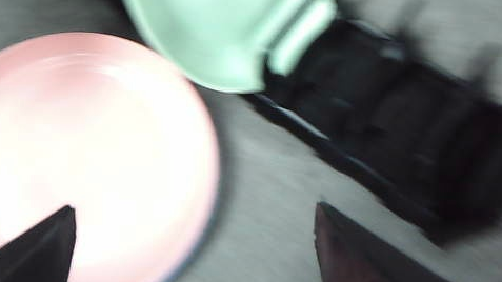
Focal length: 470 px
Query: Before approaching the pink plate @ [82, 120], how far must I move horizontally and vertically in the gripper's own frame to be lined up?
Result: It's 87mm left and 70mm down.
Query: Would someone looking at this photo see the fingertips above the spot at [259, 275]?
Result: Yep.
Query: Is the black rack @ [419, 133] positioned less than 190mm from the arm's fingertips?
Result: nope
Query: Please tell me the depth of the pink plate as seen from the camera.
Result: I'd estimate 365mm.
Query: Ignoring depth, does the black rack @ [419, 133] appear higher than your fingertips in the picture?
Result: Yep.
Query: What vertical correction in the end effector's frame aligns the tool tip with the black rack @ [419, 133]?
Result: Move the gripper 76mm down.
